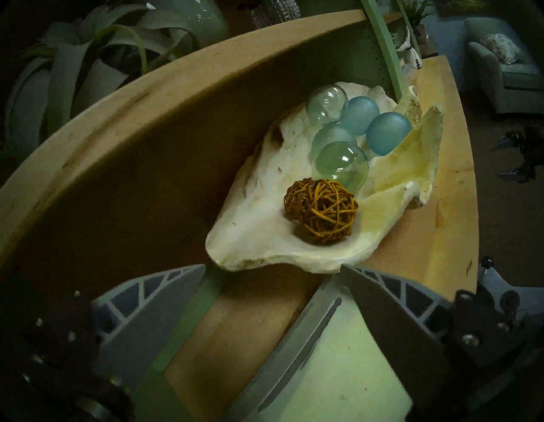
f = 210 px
<question>How far off is the surface at column 235, row 59 from whoever took this picture in centimeters? Roughly is fine. Say it as you would aloud.</question>
<answer>seventeen centimetres</answer>
<question>depth check: the surface at column 274, row 9 beyond the surface at column 318, row 391? (yes/no)</question>
<answer>yes</answer>
<question>What's the depth of the surface at column 301, row 388 in this frame in centimeters? Roughly is fine. Say it as you would aloud.</question>
<answer>twenty-four centimetres</answer>
<question>Is the surface at column 260, row 150 more in the foreground than the surface at column 263, row 245? (yes/no)</question>
<answer>no</answer>
<question>If you stretched a string from the surface at column 274, row 9 straight to the surface at column 301, row 388, how long would it be in centimeters? Roughly is fine. Say it as you would aloud.</question>
<answer>fifty-nine centimetres</answer>
<question>How far off is the surface at column 196, row 217 from whoever took this picture in centimeters? Roughly is fine. Say it as you would aloud.</question>
<answer>forty-four centimetres</answer>
<question>How long would a straight line from the surface at column 263, row 245 to the surface at column 318, row 391 be in centimeters? Roughly is fine. Say it as you would aloud.</question>
<answer>twenty centimetres</answer>
